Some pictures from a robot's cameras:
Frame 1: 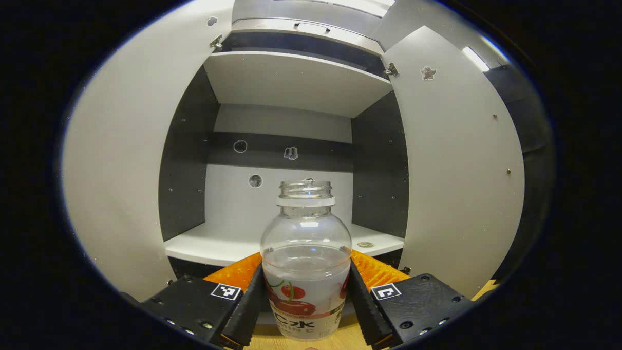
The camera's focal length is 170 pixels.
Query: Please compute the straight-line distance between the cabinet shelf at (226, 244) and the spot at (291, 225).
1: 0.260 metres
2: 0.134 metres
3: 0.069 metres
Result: 1: 0.260 metres
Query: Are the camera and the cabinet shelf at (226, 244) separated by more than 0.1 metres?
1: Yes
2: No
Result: 1: Yes
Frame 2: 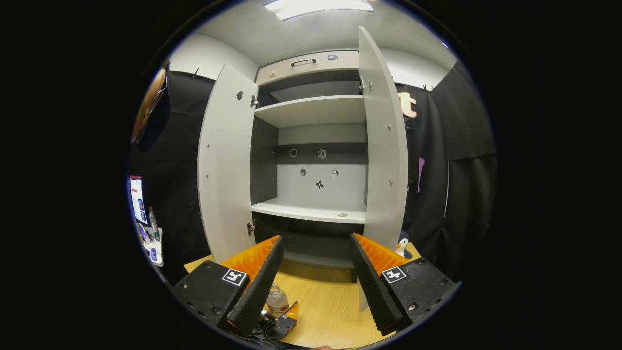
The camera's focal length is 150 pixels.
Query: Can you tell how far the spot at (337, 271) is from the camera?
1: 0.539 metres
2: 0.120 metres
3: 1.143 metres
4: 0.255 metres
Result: 1: 0.539 metres
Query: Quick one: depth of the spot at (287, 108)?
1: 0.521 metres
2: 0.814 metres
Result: 1: 0.521 metres
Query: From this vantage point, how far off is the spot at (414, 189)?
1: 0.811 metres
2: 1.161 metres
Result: 1: 0.811 metres
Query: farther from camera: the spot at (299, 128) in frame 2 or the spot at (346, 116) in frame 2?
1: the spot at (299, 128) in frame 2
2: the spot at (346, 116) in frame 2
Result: 1: the spot at (299, 128) in frame 2
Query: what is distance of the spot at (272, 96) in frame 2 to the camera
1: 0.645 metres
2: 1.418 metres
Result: 1: 0.645 metres
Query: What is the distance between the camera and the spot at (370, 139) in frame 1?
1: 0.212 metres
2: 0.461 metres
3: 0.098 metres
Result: 2: 0.461 metres
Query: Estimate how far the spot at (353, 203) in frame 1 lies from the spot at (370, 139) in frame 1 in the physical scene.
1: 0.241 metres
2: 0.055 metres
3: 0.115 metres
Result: 1: 0.241 metres
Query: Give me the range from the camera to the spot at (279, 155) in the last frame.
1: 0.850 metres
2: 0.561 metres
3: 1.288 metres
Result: 1: 0.850 metres
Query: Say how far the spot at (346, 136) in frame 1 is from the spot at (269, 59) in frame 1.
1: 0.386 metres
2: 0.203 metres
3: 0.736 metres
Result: 1: 0.386 metres
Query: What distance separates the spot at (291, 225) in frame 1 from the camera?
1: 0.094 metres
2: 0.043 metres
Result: 1: 0.094 metres
